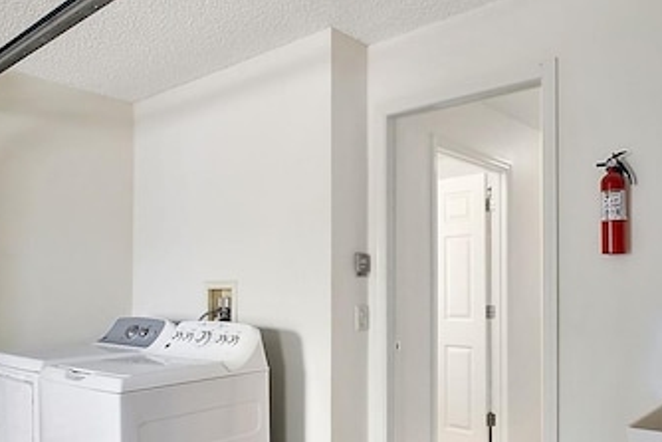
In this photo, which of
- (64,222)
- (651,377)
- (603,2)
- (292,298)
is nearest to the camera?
(651,377)

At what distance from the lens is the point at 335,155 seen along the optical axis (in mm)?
2676

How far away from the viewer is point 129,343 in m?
3.06

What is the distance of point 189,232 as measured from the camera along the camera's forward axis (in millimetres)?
3450

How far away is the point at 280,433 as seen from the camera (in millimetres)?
2736

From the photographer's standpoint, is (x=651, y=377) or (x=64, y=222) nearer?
(x=651, y=377)

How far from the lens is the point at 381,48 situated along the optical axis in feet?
9.32

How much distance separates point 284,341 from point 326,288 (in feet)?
1.23

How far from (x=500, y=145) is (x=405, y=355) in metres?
1.62

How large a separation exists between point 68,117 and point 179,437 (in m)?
2.26

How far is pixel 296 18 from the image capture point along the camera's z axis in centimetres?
269

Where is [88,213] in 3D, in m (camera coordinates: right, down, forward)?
(-1.41, -0.02, 3.73)

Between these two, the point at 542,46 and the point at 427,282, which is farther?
the point at 427,282

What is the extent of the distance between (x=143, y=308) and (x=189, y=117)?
1.19 meters

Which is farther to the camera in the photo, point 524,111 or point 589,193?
point 524,111

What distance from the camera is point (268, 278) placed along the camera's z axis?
290cm

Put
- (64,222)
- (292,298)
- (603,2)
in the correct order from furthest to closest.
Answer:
(64,222) → (292,298) → (603,2)

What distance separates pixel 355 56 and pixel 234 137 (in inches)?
31.1

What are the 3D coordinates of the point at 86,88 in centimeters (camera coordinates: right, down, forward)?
(-138, -74, 373)

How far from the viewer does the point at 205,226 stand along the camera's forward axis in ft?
10.9

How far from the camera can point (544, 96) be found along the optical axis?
7.13ft

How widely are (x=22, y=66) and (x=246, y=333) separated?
2.03 metres

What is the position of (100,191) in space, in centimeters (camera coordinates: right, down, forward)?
(-136, -15, 378)
